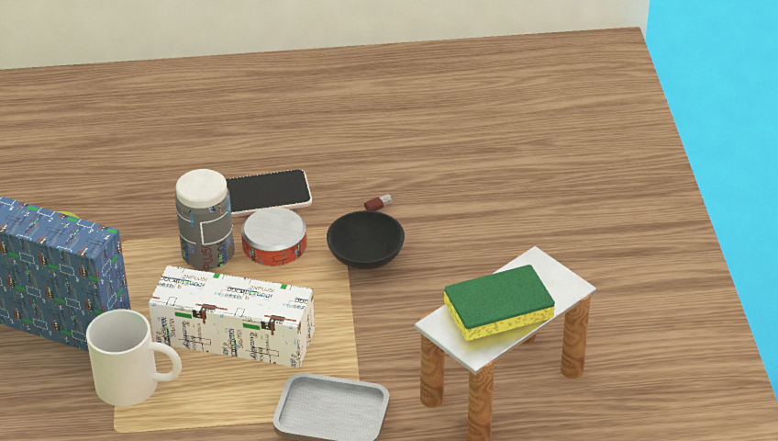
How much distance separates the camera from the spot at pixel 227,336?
Depth: 2.11 m.
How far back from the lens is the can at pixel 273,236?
Estimated at 2.25 m.
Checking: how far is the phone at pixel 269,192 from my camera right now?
I'd estimate 2.36 m.
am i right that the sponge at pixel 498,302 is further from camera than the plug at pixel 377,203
No
